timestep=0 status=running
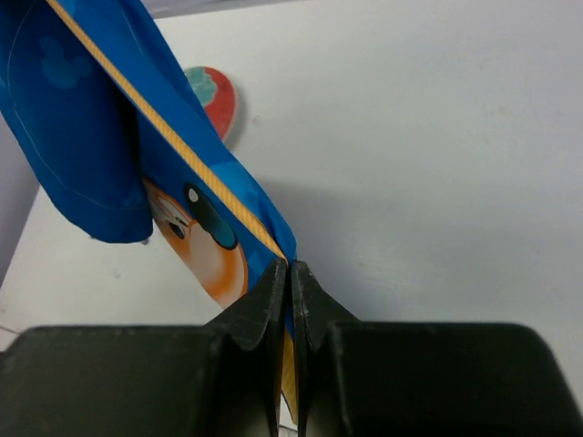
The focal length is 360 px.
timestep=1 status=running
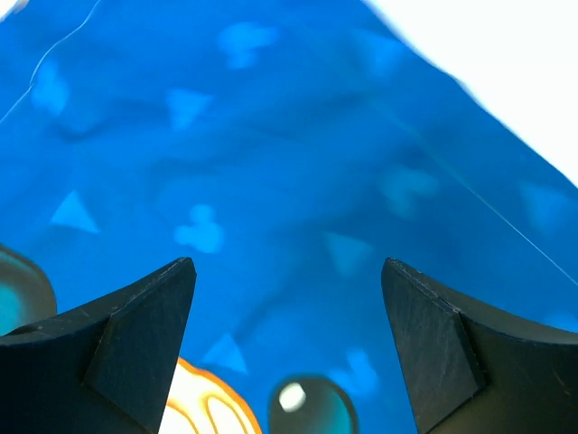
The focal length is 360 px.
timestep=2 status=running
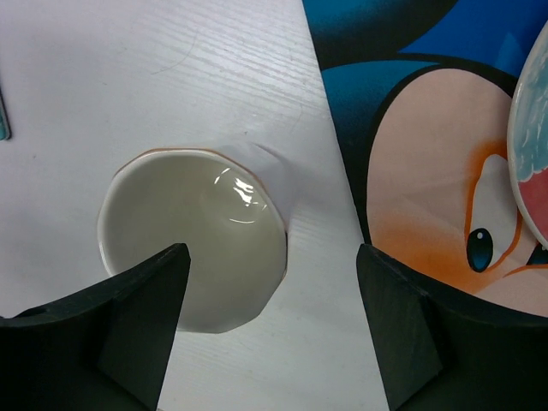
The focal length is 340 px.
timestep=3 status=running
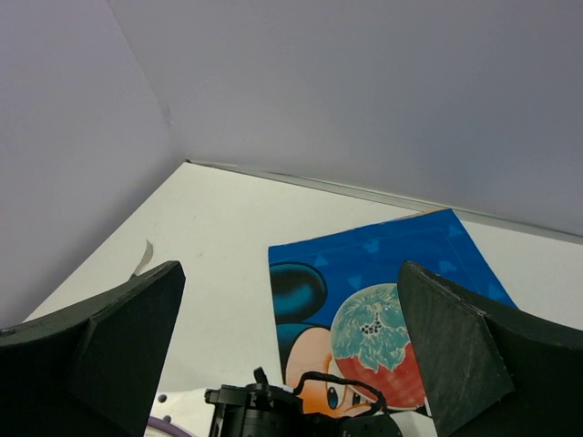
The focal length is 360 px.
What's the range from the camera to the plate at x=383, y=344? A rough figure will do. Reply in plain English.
Close to 60 cm.
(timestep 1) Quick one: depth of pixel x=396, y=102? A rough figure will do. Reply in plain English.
The camera is 24 cm from pixel x=396, y=102.
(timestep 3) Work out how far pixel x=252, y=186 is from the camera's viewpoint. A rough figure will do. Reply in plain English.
Close to 97 cm.
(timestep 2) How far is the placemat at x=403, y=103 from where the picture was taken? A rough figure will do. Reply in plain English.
Depth: 22 cm.
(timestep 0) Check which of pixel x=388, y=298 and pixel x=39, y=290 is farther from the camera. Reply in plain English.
Pixel x=39, y=290, I'd say.
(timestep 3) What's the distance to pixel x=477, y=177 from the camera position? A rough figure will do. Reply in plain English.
I'd estimate 72 cm.
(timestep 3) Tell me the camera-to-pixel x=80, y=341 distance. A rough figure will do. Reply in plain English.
Depth: 8 cm.
